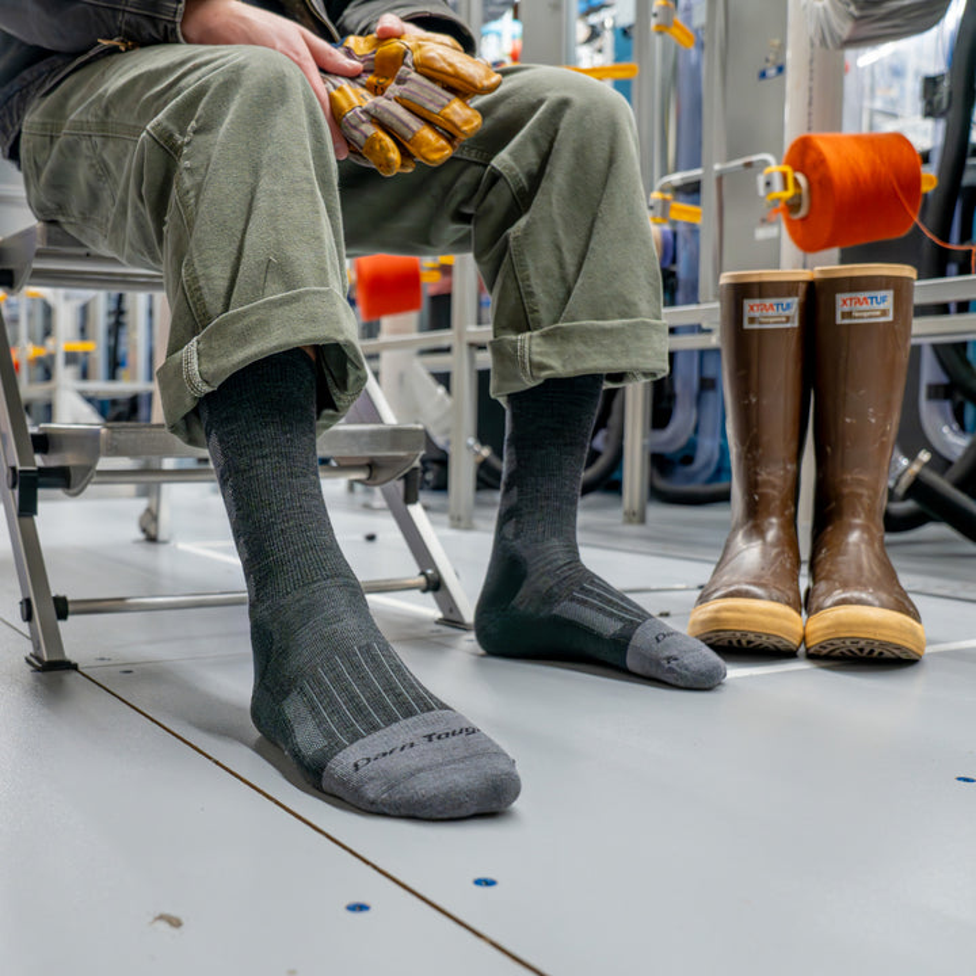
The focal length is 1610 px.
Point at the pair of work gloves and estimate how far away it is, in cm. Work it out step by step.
Pixel: (408, 99)
Opposite edges: (336, 121), (496, 72)
Size in the image = √((496 − 336)² + (121 − 72)²) = 167 px
Physical size ≈ 13.9 cm
Distance from the camera = focal length × physical size ÷ size in the image = 1610 × 13.9 ÷ 167 = 134.0 cm
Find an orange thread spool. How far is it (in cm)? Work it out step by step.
Pixel: (854, 189)
Opposite edges: (784, 214), (921, 164)
Size in the image = √((921 − 784)² + (214 − 164)²) = 146 px
Physical size ≈ 19.0 cm
Distance from the camera = focal length × physical size ÷ size in the image = 1610 × 19.0 ÷ 146 = 209.5 cm
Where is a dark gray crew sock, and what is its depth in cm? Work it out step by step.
Pixel: (330, 622)
Opposite edges: (224, 382), (427, 818)
Size in the image = √((427 − 224)² + (818 − 382)²) = 481 px
Physical size ≈ 36.2 cm
Distance from the camera = focal length × physical size ÷ size in the image = 1610 × 36.2 ÷ 481 = 121.2 cm
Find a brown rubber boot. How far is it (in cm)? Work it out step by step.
Pixel: (857, 462)
Opposite edges: (854, 655), (860, 265)
Size in the image = √((860 − 854)² + (655 − 265)²) = 390 px
Physical size ≈ 38.3 cm
Distance from the camera = focal length × physical size ÷ size in the image = 1610 × 38.3 ÷ 390 = 158.1 cm
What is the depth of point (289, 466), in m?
1.22
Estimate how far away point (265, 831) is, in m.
1.12
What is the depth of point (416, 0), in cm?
150.2
